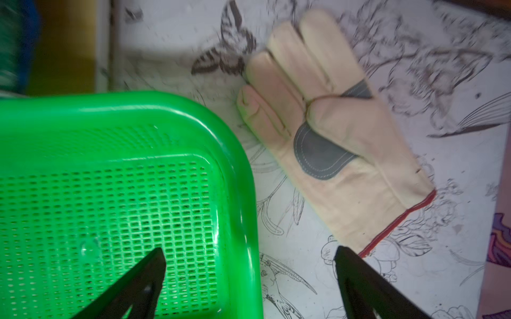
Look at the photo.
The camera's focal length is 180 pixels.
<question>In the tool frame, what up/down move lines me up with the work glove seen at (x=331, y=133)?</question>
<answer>Up 21 mm</answer>
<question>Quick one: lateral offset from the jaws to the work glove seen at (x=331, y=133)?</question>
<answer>Right 88 mm</answer>
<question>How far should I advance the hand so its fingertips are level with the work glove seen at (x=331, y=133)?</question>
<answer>Roughly 127 mm</answer>
